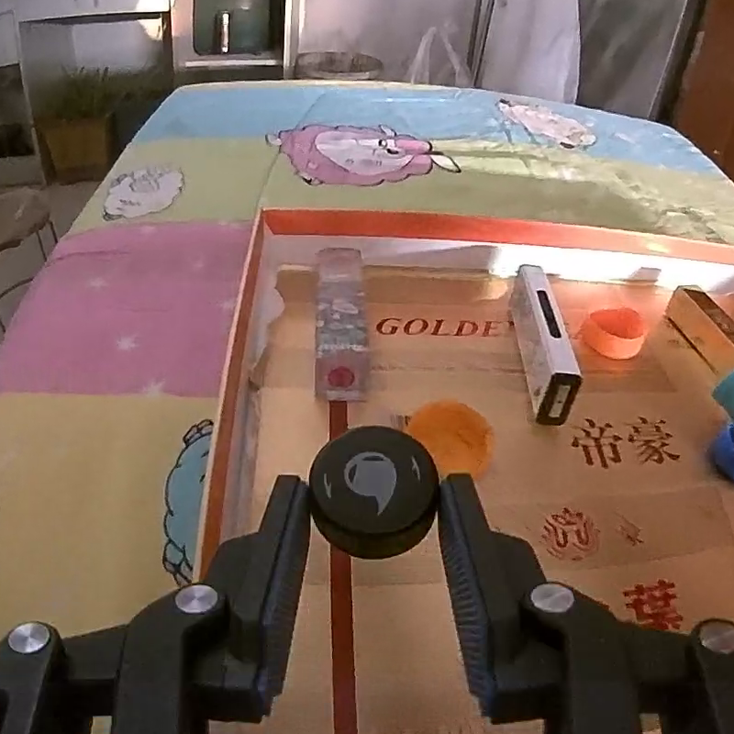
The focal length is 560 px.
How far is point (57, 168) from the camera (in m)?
1.55
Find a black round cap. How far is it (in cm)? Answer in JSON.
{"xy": [374, 492], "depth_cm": 11.9}
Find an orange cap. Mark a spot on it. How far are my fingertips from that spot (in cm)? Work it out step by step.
Where the fingertips would meet: pixel (375, 492), depth ≈ 13.1 cm
Orange cap: pixel (450, 435), depth ≈ 18.6 cm
Forward = object depth - fingertip depth = 18.6 - 13.1 = 5.5 cm
Right of the fingertips ≈ 2.5 cm
Down from the fingertips ≈ -0.5 cm
Straight-line distance = sqrt(forward^2 + right^2 + down^2) = sqrt(5.5^2 + 2.5^2 + (-0.5)^2) = 6.1 cm
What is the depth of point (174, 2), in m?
1.27
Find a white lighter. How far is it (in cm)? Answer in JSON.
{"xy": [546, 343], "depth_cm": 20.2}
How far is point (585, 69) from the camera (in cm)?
143.3
